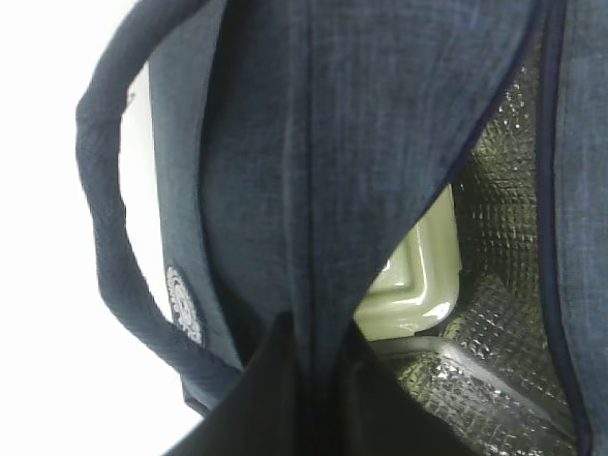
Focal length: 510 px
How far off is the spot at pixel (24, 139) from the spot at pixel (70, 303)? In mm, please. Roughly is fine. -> 86 millimetres
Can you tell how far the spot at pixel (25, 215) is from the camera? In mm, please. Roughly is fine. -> 257 millimetres
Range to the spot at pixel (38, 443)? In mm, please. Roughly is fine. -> 276 millimetres
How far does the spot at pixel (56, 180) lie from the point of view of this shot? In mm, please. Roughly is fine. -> 257 millimetres
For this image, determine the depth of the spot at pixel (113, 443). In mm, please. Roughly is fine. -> 280 millimetres
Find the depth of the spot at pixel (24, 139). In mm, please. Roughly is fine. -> 251 millimetres
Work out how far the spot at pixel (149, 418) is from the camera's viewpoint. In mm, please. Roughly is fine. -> 280 millimetres
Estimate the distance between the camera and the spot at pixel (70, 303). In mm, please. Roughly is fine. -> 268 millimetres
